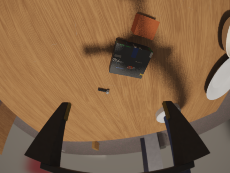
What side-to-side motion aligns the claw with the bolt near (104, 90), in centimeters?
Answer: 2.6 cm left or so.
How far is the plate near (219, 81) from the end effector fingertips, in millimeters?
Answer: 373 mm from the fingertips.
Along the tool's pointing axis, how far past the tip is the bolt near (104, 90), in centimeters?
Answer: 10.1 cm ahead.
